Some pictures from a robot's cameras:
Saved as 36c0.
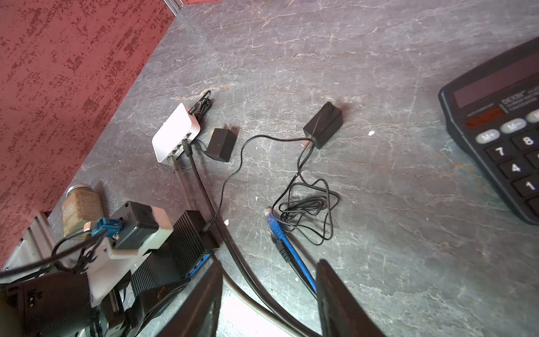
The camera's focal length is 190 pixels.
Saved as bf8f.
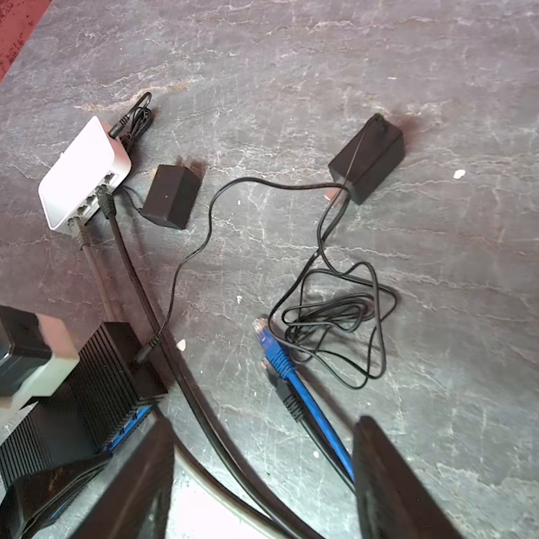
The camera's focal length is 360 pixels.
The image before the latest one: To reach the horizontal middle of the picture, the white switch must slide right.
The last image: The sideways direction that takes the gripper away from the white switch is right.
